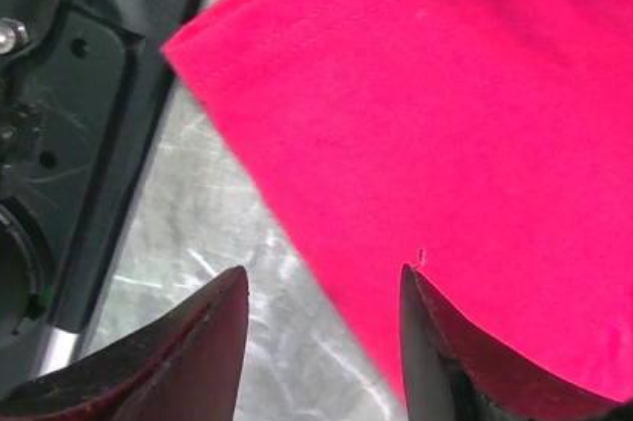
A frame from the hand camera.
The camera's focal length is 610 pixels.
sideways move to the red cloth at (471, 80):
right by 4.5 cm
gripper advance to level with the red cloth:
7.0 cm
